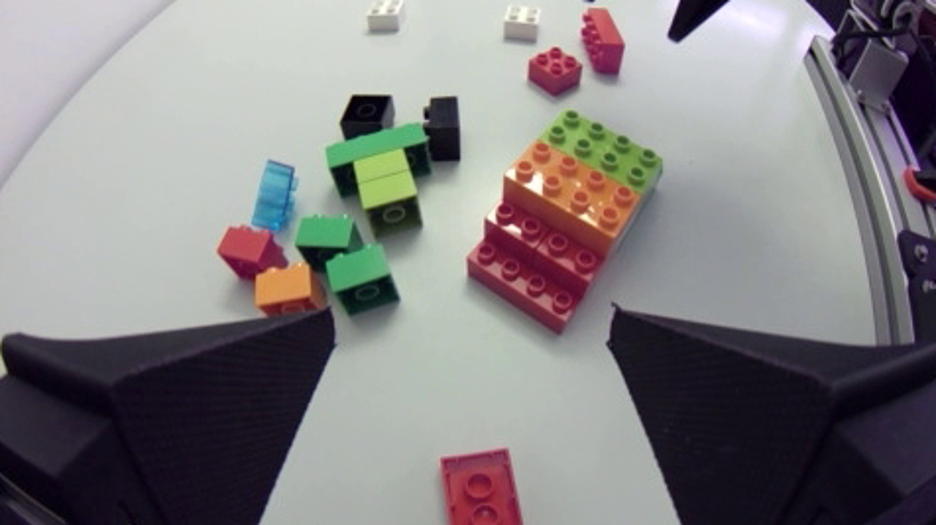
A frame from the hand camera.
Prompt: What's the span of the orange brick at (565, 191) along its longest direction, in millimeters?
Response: Around 62 millimeters long.

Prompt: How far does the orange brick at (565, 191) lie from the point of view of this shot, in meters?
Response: Approximately 0.212 meters.

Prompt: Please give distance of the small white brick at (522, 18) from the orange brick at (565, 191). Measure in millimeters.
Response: My estimate is 234 millimeters.

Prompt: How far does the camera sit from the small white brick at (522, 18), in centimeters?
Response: Somewhere near 38.1 centimeters.

